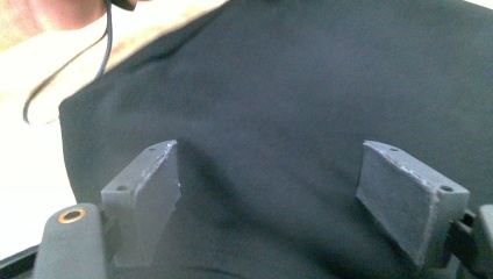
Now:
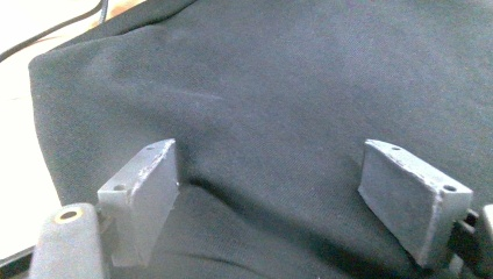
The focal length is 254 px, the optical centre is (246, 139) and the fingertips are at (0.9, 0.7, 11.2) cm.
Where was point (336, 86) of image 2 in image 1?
[323, 103]
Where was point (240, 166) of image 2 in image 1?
[237, 173]
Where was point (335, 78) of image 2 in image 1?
[321, 96]
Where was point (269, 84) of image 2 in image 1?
[259, 107]
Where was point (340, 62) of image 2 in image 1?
[326, 81]
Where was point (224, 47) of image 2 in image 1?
[220, 76]
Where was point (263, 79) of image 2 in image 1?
[254, 103]
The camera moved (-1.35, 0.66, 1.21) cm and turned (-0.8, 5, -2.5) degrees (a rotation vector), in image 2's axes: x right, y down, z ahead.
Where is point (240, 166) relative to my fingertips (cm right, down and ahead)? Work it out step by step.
In image 1: (237, 173)
Lens distortion: small
Corrected for the turn = (237, 173) rotated by (0.8, -5, 2.5) degrees = (213, 169)
Parallax in x = 213 - 240 = -27 px
Pixels from centre = 213 - 246 = -33 px
Depth = (focal length * move right - pixels from centre * move ahead) / parallax = (254 * (-1.35) - (-33) * 1.21) / (-27) = (-342.9 - (-39.93)) / (-27) = -302.97 / (-27) = 11.2 cm
Right of the camera = (x - centre x) * depth / focal length = (240 - 246) * 11.2 / 254 = -0.3 cm
Down from the camera = (y - centre y) * depth / focal length = (166 - 139) * 11.2 / 254 = 1.2 cm
From the fingertips = (right, down, depth) - fingertips = (-0.3, 1.2, 11.2) - (0.9, 0.7, 11.2) = (-1.2, 0.5, 0.0) cm
Would closing now pinch that exact spot? yes
